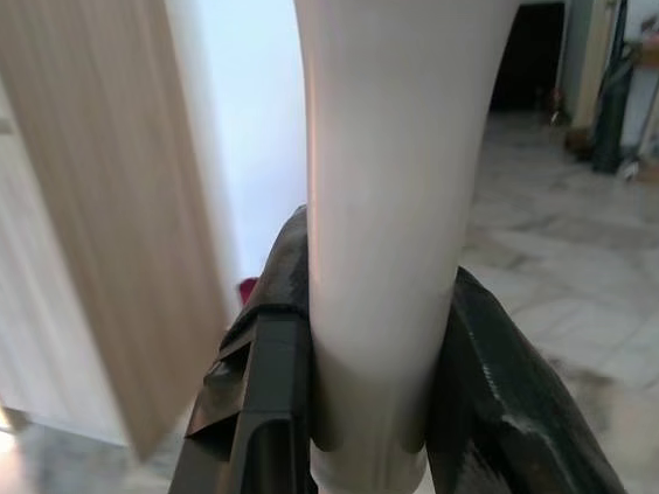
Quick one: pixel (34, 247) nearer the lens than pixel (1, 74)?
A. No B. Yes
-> A.
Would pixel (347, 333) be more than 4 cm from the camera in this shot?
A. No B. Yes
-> B.
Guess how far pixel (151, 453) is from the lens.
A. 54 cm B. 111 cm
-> B.
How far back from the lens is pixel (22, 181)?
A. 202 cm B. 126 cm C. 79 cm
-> C.
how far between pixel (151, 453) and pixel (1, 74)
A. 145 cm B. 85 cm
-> B.
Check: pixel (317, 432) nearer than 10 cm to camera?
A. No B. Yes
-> B.
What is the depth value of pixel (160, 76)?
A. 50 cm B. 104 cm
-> B.
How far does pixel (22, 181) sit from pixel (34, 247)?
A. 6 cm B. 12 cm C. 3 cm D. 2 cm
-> B.
